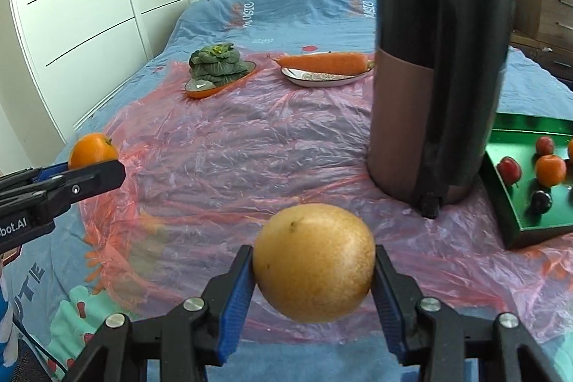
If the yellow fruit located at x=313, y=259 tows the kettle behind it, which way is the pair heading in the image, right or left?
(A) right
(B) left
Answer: (B)
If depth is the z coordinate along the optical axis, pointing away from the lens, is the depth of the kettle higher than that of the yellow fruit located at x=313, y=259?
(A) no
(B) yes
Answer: (B)
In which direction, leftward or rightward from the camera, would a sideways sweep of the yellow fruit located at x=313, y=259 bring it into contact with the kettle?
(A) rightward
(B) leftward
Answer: (A)
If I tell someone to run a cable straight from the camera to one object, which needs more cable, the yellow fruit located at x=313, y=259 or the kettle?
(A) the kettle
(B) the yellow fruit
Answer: (A)
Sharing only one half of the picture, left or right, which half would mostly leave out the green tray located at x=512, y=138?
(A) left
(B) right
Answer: (A)
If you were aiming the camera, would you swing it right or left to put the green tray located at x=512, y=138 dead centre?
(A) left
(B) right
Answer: (B)
